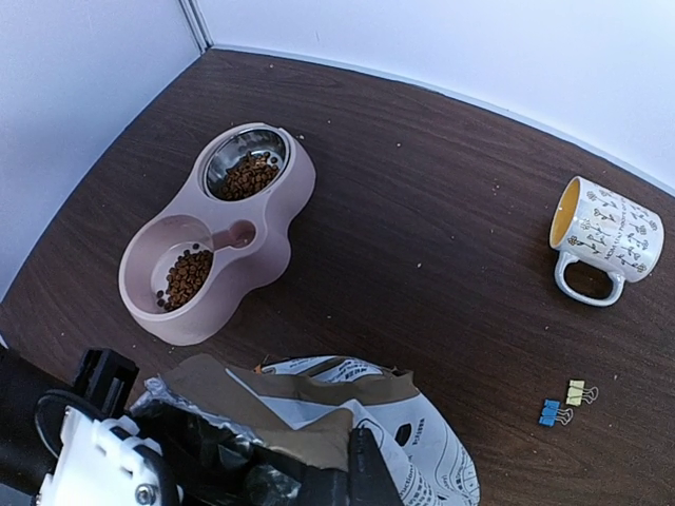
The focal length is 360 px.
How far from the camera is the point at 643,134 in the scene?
37.9cm

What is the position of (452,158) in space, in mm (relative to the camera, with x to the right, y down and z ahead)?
(146, -122, 450)

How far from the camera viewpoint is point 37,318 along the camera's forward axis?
406 millimetres

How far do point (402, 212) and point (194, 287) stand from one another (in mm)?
256

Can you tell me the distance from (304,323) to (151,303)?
0.187m

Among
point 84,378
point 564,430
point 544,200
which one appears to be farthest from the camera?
point 544,200

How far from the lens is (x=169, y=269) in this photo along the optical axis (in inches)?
15.95

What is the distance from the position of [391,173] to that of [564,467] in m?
0.400

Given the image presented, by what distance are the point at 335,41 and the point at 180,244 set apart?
0.426 m

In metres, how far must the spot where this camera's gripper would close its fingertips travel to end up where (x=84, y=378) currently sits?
0.120

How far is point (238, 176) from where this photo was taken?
0.437m

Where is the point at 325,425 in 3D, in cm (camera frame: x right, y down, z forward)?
(-0.4, 4.4, 8.3)

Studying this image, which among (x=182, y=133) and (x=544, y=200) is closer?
(x=544, y=200)

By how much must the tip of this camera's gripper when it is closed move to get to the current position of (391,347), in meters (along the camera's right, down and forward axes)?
(0.048, 0.043, 0.258)

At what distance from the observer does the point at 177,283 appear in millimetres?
385

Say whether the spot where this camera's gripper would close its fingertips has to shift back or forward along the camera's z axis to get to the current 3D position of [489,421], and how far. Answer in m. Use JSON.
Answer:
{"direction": "forward", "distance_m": 0.212}

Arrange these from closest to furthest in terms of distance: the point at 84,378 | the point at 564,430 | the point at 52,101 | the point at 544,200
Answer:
the point at 84,378, the point at 564,430, the point at 544,200, the point at 52,101

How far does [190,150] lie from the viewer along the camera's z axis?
51.3 centimetres

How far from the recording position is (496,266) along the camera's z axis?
14.83 inches

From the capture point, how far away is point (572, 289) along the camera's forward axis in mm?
351

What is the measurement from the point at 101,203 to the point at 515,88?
67.4cm

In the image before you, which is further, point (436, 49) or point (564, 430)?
point (436, 49)

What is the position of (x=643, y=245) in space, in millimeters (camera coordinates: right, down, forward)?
(314, -6, 281)

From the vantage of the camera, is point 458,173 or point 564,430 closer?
point 564,430

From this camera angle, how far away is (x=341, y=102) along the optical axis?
0.520 m

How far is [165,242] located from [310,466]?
0.406 metres

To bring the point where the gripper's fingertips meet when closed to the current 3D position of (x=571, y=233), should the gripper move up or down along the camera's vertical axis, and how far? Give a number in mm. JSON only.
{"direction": "up", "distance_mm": 72}
